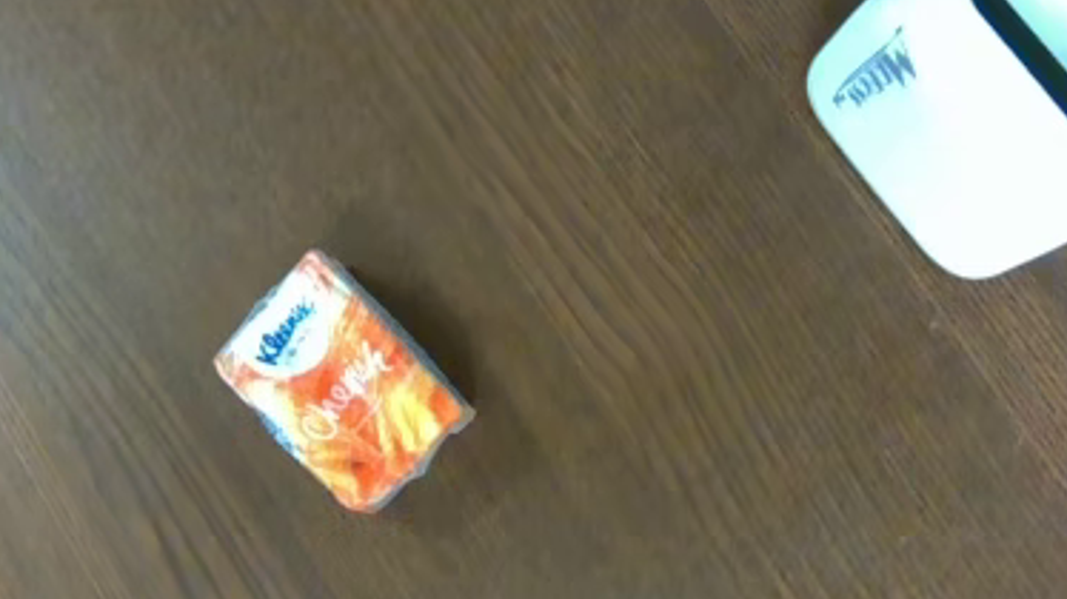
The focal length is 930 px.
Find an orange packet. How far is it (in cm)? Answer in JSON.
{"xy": [346, 392], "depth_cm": 30.2}
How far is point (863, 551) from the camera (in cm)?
30.5
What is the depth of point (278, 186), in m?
0.333
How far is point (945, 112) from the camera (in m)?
0.261
